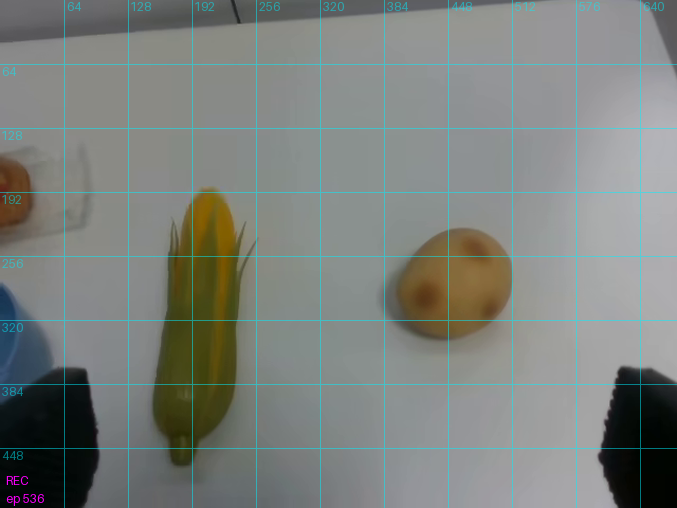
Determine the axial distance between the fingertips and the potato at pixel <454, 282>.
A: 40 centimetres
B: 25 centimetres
B
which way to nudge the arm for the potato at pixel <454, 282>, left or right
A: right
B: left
A
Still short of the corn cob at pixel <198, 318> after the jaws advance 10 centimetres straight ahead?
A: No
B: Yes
B
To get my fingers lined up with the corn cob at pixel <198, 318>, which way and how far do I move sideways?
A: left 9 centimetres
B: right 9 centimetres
A
